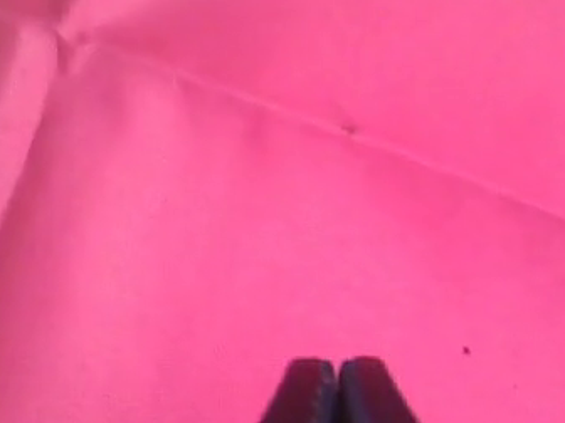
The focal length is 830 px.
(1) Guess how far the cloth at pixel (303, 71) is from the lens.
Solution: ~21.4 centimetres.
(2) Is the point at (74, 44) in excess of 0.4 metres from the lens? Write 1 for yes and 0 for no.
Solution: 0
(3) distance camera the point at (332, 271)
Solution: ~21.0 centimetres.
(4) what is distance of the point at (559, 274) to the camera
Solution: ~20.7 centimetres.
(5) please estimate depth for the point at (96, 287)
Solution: ~21.2 centimetres.
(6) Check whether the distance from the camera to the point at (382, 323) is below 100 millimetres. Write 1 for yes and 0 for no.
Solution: 0
